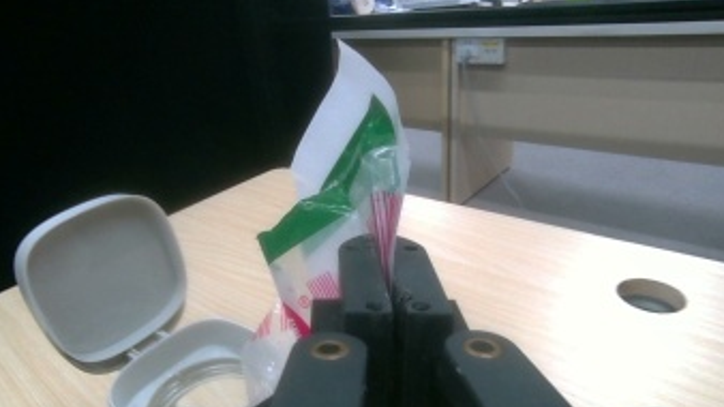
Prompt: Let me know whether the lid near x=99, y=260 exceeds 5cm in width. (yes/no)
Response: yes

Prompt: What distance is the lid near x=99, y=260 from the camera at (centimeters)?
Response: Depth: 22.2cm.

